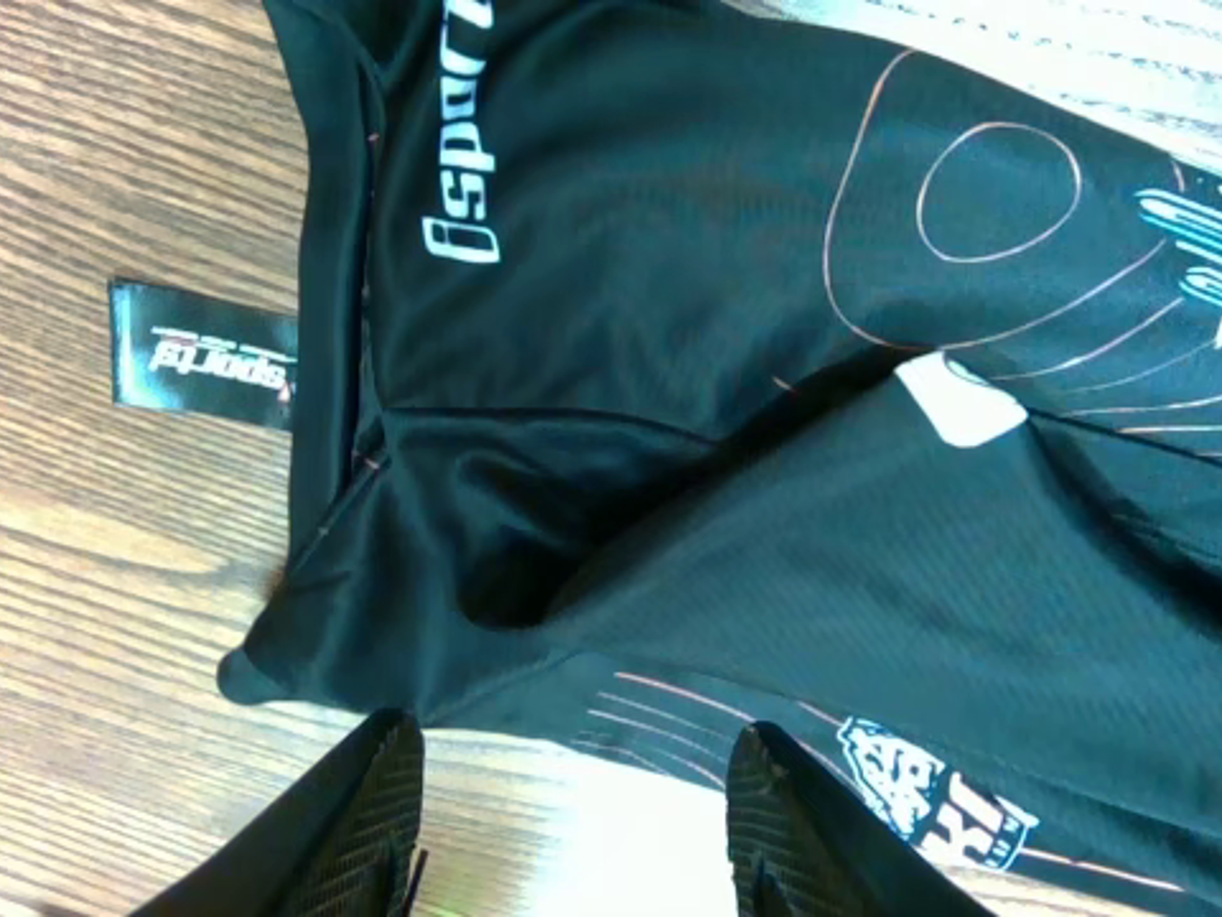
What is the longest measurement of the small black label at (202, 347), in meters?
Around 0.044 m

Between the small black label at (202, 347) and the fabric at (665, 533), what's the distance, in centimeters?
Around 11.4 cm

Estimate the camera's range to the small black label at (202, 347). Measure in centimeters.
Around 19.0 cm

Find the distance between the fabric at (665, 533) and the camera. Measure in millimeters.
Around 179 mm

